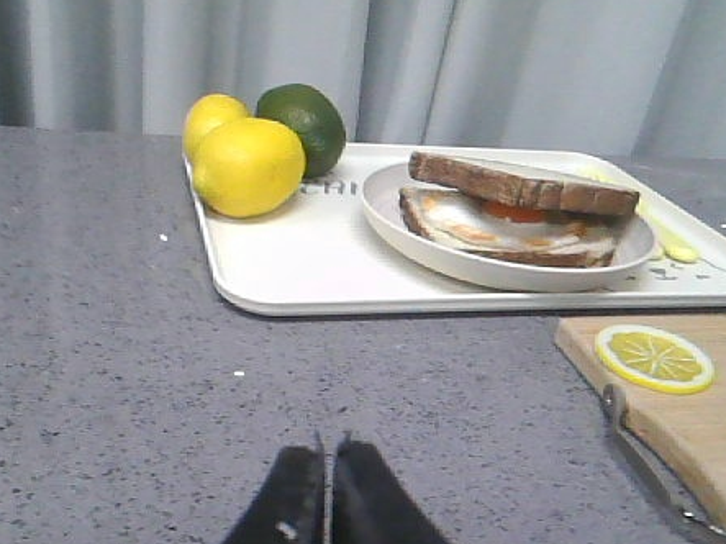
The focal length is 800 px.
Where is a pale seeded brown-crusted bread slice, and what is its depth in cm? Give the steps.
Location: (508, 182)
Endpoints: (408, 166), (635, 206)
Size in the image = √((635 − 408)² + (206 − 166)²) = 230 px
Actual size ≈ 15.0 cm
Distance = focal length × actual size / size in the image = 800 × 15.0 / 230 = 52.2 cm
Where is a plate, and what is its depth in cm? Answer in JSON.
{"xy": [490, 272], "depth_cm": 46.5}
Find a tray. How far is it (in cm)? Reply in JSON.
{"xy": [312, 256], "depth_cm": 50.8}
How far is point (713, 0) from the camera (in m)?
0.759
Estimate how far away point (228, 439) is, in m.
0.341
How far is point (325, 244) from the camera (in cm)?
52.4
